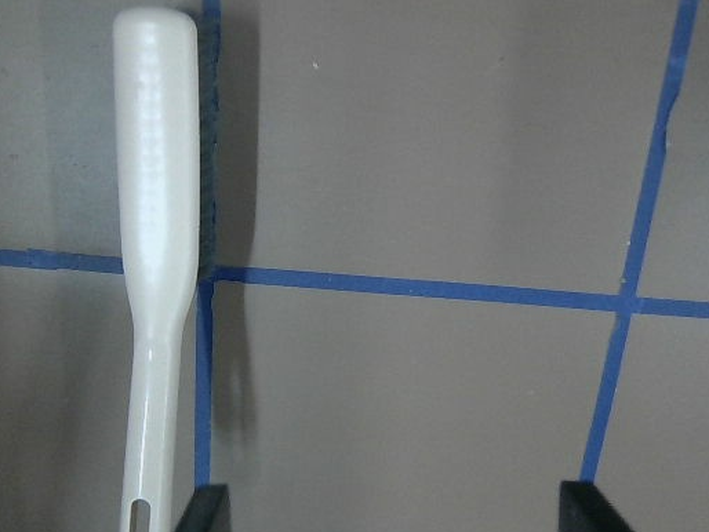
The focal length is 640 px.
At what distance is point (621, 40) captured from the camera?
1.108ft

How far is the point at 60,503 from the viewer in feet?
1.340

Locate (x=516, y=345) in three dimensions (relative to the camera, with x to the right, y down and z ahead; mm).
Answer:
(97, 47, 383)

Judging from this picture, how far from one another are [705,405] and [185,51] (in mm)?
360

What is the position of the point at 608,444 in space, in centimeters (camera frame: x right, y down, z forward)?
(16.0, 11.2, 40.2)

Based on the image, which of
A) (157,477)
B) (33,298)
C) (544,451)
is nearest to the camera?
(157,477)

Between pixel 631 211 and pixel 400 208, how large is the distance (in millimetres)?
129

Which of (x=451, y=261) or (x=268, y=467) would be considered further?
(x=268, y=467)

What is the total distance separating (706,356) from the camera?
1.266 feet

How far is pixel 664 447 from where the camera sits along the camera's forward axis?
403mm

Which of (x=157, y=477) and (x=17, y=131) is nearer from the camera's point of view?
(x=157, y=477)

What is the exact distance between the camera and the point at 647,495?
41.2 centimetres

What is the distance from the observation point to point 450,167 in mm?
354

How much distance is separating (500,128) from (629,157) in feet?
0.242

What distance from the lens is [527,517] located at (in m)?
0.415

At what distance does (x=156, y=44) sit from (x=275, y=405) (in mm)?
217

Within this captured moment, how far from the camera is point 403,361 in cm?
38.5

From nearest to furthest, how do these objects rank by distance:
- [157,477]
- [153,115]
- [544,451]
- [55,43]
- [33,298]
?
[153,115] < [157,477] < [55,43] < [33,298] < [544,451]

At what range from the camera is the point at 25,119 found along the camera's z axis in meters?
0.344

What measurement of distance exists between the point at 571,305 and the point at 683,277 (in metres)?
0.065

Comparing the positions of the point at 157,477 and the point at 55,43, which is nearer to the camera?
the point at 157,477

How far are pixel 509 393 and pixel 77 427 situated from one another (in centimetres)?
26.8

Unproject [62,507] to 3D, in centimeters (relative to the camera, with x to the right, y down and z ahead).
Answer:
(-18.9, 15.7, 40.9)
